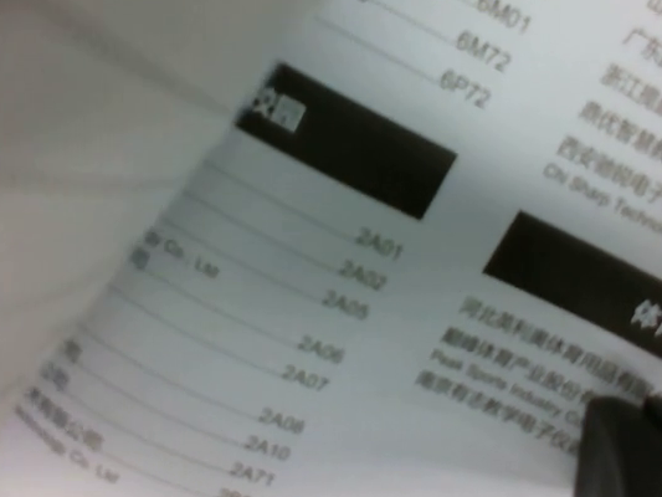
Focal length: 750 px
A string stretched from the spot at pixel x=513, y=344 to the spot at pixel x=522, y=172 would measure twenty-nine millimetres.
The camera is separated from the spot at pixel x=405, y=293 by one hundred twenty-nine millimetres.
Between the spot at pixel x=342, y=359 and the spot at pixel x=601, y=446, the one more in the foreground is the spot at pixel x=601, y=446.
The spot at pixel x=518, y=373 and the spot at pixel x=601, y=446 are twenty-three millimetres apart.
